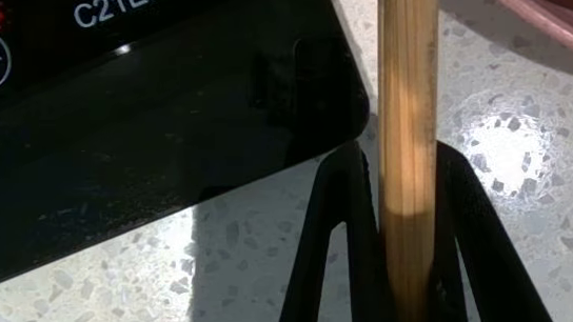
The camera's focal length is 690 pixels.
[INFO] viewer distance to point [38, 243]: 15 cm.
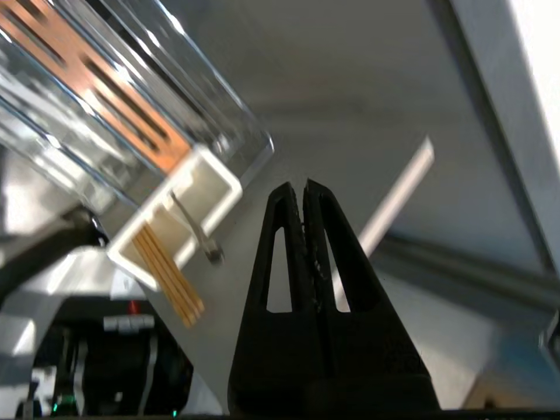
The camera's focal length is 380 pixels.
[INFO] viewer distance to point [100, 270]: 73 cm.
